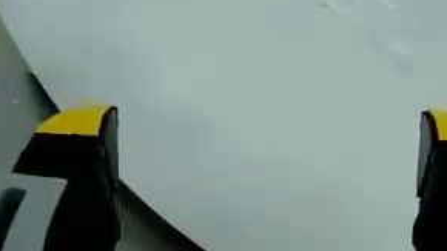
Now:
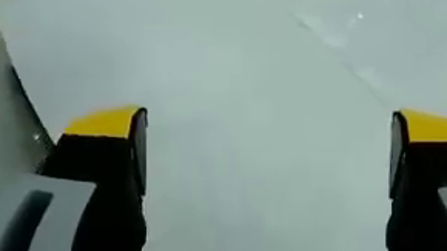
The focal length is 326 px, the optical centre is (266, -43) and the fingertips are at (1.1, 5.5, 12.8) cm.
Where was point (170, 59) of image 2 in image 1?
[189, 49]
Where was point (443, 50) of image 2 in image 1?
out of view
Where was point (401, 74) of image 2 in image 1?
[415, 48]
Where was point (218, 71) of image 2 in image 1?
[237, 57]
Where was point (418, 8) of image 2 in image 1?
out of view
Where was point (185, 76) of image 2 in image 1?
[205, 64]
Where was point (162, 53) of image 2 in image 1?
[181, 44]
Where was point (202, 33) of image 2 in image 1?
[218, 21]
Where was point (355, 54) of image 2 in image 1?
[370, 31]
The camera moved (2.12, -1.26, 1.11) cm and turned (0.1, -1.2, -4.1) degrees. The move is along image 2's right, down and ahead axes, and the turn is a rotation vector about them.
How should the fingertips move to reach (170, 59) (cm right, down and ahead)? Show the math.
In image 1: (189, 49)
Lens distortion: too large to triangulate
Estimated depth ≈ 29.8 cm
Right of the camera ≈ -9.4 cm
Down from the camera ≈ 10.0 cm
From the fingertips = (right, down, depth) − fingertips = (-9.4, 10.0, 29.8) − (1.1, 5.5, 12.8) = (-10.5, 4.5, 17.0) cm
Would closing now pinch that exact spot? no
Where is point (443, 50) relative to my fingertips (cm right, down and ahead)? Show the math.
In image 1: out of view, so can't triangulate
Estimated depth ≈ 27.7 cm
Right of the camera ≈ 17.3 cm
Down from the camera ≈ 9.1 cm
From the fingertips = (right, down, depth) − fingertips = (17.3, 9.1, 27.7) − (1.1, 5.5, 12.8) = (16.2, 3.6, 14.9) cm
Would closing now pinch that exact spot? no
